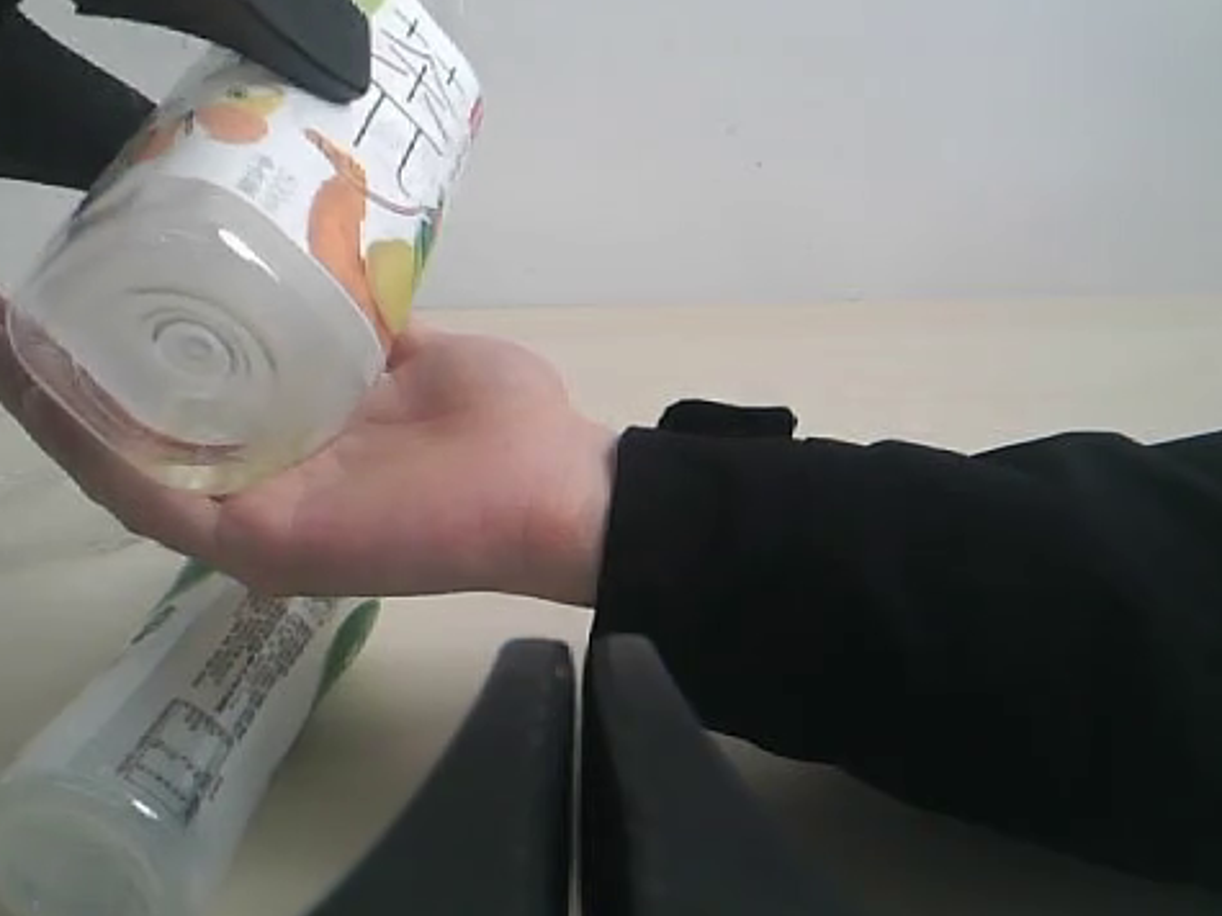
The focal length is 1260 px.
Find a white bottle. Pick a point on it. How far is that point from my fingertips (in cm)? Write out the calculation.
Where the fingertips would meet: pixel (589, 733), depth ≈ 12.0 cm
White bottle: pixel (109, 827), depth ≈ 30.3 cm
Ahead = object depth - fingertip depth = 30.3 - 12.0 = 18.3 cm
Right of the fingertips ≈ -11.2 cm
Down from the fingertips ≈ 7.3 cm
Total distance = √(ahead² + right² + down²) = √(18.3² + (-11.2)² + 7.3²) = 22.7 cm
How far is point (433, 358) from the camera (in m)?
0.310
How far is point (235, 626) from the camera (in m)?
0.355
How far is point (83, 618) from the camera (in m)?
0.466
